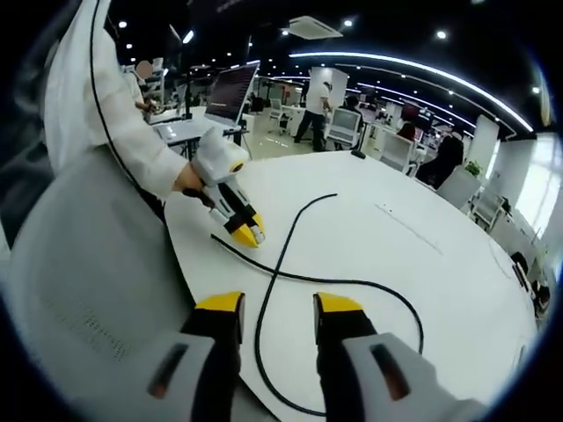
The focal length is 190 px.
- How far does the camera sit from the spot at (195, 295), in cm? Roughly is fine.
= 25
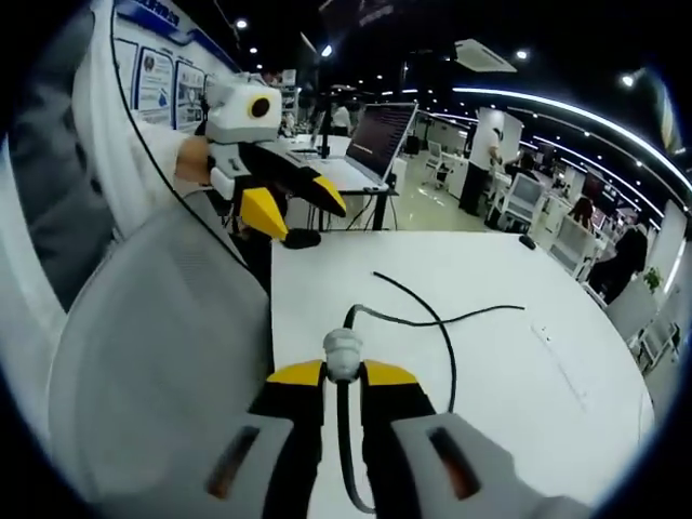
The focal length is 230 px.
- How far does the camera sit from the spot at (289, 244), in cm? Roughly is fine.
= 55
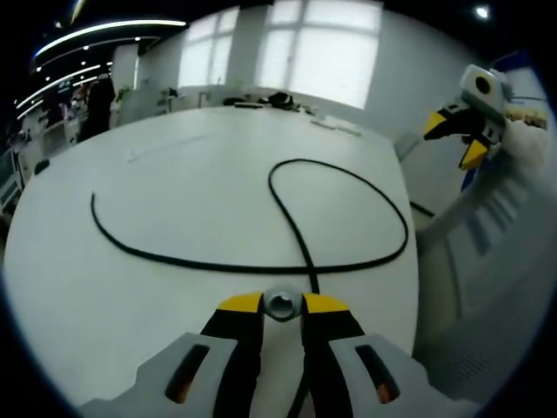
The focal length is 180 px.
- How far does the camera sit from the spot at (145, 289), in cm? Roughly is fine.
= 12
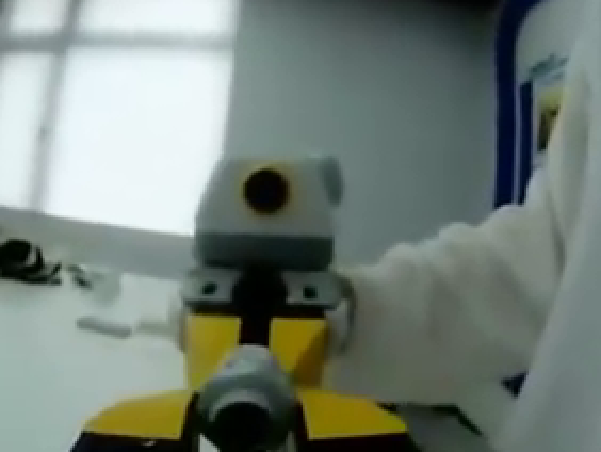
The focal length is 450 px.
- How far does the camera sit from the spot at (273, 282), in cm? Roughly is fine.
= 24
